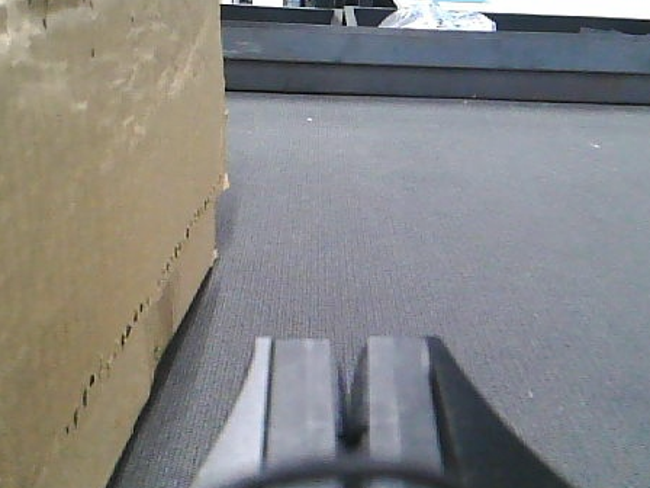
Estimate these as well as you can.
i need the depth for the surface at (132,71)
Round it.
28 cm
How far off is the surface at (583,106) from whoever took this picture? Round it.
88 cm
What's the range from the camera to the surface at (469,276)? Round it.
49 cm
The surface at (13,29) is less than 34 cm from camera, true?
yes
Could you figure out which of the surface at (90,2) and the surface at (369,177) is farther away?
the surface at (369,177)
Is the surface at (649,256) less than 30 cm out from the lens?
no
